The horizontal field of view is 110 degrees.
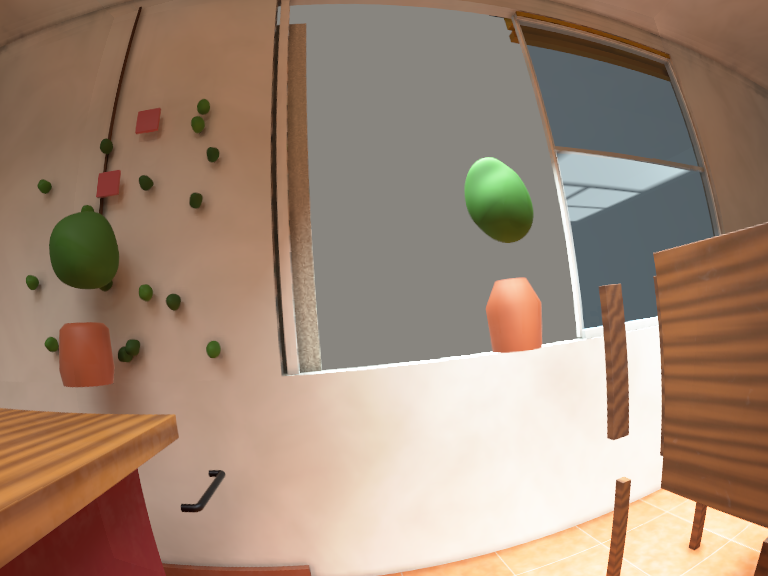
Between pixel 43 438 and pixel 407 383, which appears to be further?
pixel 407 383

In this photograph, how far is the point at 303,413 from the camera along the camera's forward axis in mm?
1324

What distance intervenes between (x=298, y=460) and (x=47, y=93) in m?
2.030

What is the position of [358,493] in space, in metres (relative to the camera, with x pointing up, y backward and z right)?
(-0.746, -1.318, -0.093)

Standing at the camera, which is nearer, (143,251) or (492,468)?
(143,251)

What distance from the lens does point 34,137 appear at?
1.249 m

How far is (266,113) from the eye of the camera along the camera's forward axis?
1418 mm

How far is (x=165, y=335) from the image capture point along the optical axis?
1278 millimetres

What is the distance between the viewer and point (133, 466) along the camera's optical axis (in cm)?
43.1

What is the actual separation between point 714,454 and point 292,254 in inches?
55.46

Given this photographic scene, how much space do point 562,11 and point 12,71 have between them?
10.076ft

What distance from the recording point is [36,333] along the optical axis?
46.61 inches

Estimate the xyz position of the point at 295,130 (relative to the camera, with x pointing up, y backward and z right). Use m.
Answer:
(0.633, -1.494, -0.355)

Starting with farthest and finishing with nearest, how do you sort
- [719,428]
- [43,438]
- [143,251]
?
[143,251], [719,428], [43,438]

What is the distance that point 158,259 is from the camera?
1302mm

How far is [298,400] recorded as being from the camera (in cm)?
132.7

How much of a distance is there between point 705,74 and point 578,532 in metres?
3.034

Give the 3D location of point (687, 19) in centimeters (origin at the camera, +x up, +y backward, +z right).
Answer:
(174.0, -163.5, 196.7)

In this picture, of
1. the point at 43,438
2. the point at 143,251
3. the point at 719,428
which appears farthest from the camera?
the point at 143,251

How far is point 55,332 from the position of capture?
1.201m

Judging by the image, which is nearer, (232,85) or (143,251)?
(143,251)

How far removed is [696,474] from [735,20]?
290.1 cm

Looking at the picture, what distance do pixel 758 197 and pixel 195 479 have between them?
3620 millimetres
